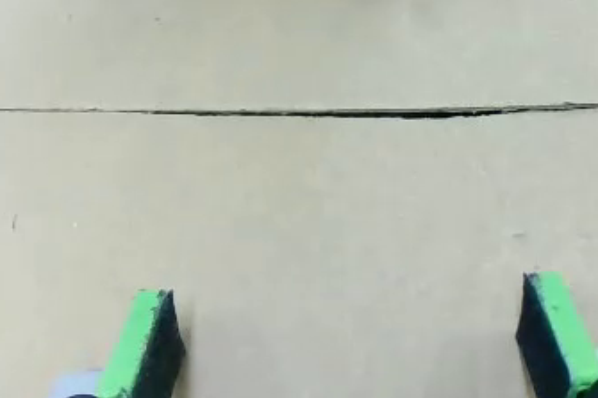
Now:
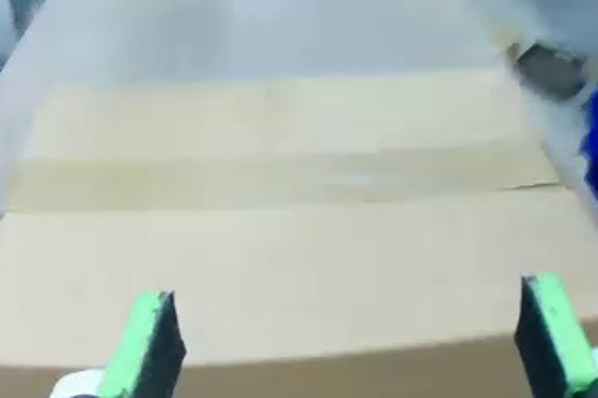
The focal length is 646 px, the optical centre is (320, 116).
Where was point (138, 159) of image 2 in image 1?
[69, 45]
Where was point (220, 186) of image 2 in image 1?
[185, 105]
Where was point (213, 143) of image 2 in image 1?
[195, 12]
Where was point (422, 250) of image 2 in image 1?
hidden
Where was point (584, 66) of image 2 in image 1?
out of view
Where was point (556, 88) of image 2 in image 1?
out of view
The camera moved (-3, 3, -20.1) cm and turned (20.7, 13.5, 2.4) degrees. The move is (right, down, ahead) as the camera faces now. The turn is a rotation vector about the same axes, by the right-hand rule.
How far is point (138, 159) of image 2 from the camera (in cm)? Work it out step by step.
Same point in image 1: (69, 45)
Lens distortion: too large to triangulate
Estimated depth ~ 39.8 cm
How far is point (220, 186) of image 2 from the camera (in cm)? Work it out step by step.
Same point in image 1: (185, 105)
Lens distortion: small
Without the rotation = (185, 105) rotated by (-20.7, -13.5, -2.4) degrees = (2, 369)
Parallax in x = 2 - 220 = -218 px
Pixels from centre = 2 - 320 = -318 px
Depth = (focal length * move right - pixels from centre * move ahead) / parallax = (646 * (-3) - (-318) * (-20.1)) / (-218) = (-1938 - 6391.8) / (-218) = -8329.8 / (-218) = 38.2 cm
